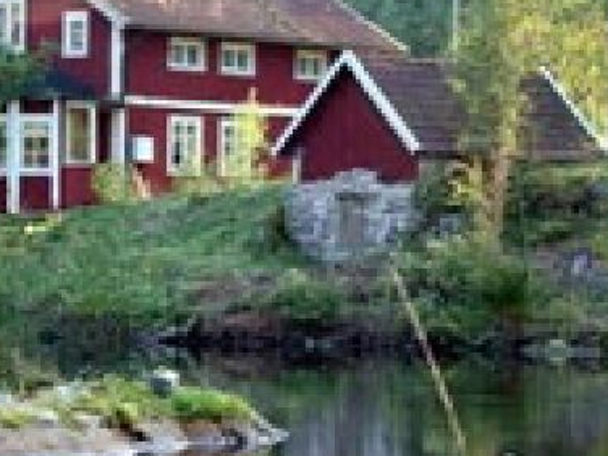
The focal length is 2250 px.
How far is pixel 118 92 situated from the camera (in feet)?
169

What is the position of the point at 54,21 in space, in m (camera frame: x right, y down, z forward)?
(-5.82, -4.80, 52.38)

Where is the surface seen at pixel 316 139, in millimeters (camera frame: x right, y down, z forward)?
(250, -1821, 46607)

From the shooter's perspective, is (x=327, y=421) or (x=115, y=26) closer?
(x=327, y=421)

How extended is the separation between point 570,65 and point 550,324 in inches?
412

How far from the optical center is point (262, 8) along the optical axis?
56000mm

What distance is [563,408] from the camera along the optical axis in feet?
90.2

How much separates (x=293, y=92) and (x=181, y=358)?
21.4 m

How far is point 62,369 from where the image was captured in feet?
103

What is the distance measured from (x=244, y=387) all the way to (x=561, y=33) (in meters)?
17.0

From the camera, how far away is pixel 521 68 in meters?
40.5

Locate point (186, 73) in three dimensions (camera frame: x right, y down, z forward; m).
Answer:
(-2.77, -3.65, 53.21)

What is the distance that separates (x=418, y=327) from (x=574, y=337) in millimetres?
29394

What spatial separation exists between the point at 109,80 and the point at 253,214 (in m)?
10.2

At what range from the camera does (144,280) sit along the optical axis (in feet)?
132

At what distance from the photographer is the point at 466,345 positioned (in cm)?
3621

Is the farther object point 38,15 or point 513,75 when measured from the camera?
point 38,15

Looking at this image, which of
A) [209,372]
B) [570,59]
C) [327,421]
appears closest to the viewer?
[327,421]

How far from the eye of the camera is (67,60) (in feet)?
172

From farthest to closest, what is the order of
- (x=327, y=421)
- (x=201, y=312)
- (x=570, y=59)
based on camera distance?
1. (x=570, y=59)
2. (x=201, y=312)
3. (x=327, y=421)

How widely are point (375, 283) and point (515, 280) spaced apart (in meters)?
2.89

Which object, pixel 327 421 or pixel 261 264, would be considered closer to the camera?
pixel 327 421

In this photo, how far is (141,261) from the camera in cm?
4138
